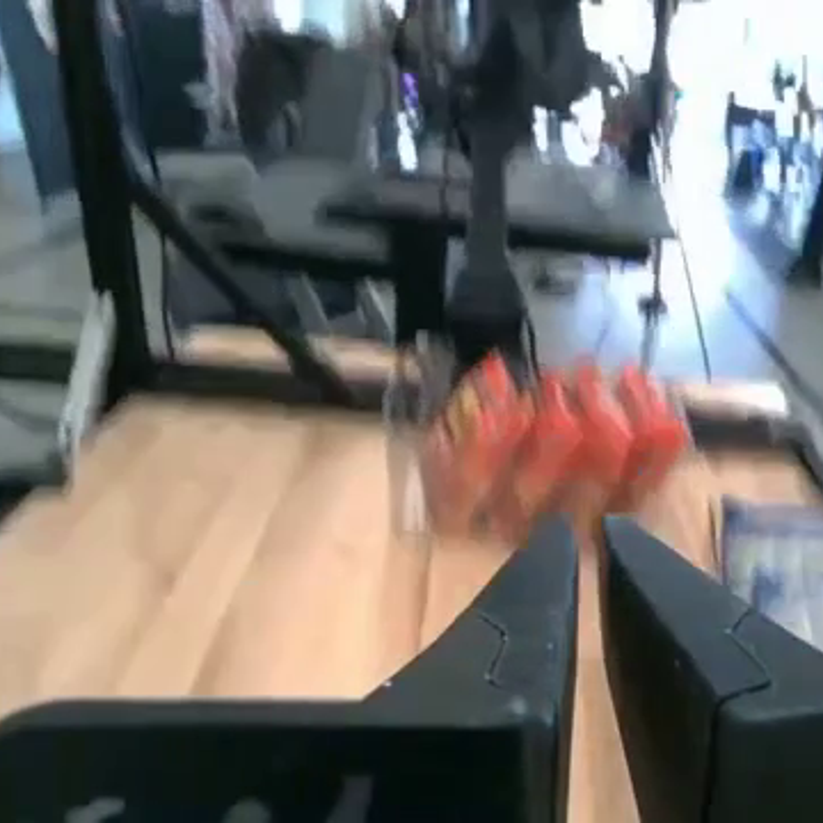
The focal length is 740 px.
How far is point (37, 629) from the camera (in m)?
0.491
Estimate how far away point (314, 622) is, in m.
0.528
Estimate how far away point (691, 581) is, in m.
0.082
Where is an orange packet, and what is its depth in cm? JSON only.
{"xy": [657, 426], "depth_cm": 62.0}
